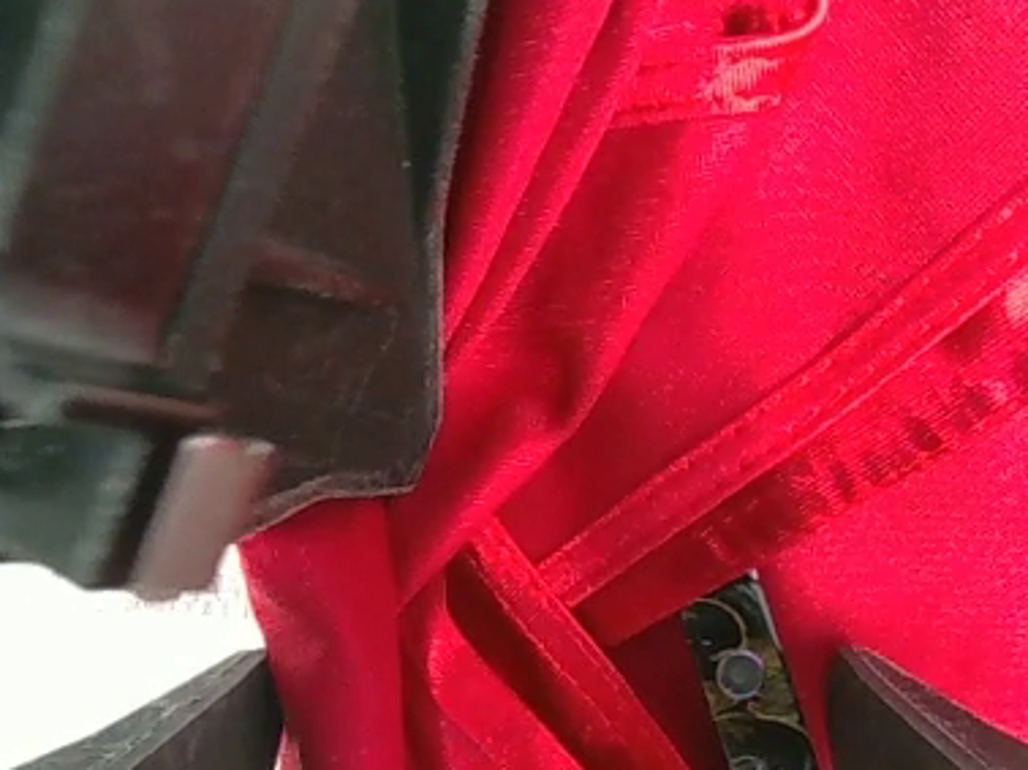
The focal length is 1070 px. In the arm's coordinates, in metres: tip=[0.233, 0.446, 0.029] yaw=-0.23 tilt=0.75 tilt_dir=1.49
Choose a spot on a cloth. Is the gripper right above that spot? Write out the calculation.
Cloth: at (936, 251)
Going straight down, the gripper lands at: (551, 674)
Error right in the image: about 0.049 m
Error up in the image: about 0.056 m
Image right, in the arm's axes = (cos(yaw), sin(yaw)) = (cos(-0.23), sin(-0.23)) = (0.974, -0.228)
Image up, in the arm's axes = (-sin(yaw), cos(yaw)) = (0.228, 0.974)
Move = error right * image right + error up * image up = 0.049 * (0.974, -0.228) + 0.056 * (0.228, 0.974) = (0.060, 0.043) m
New position = tip + move = (0.233, 0.446) + (0.060, 0.043) = (0.293, 0.489) m
Distance to move = sqrt(0.060^2 + 0.043^2) = 0.074 m
Lined up (within 0.02 m)? 0.074 >= 0.02, so no
